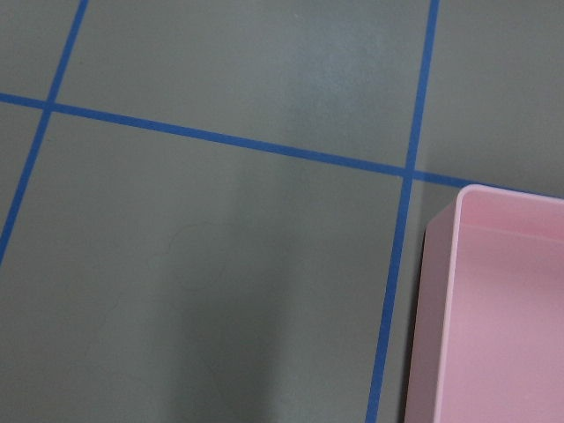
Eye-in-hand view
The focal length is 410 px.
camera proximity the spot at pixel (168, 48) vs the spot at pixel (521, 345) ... The spot at pixel (521, 345)
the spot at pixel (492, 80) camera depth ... 44.7 cm
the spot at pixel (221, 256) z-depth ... 42.1 cm
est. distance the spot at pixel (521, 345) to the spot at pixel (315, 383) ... 20.4 cm
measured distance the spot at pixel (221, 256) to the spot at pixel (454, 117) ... 29.0 cm
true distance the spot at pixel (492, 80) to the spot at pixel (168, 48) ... 36.3 cm
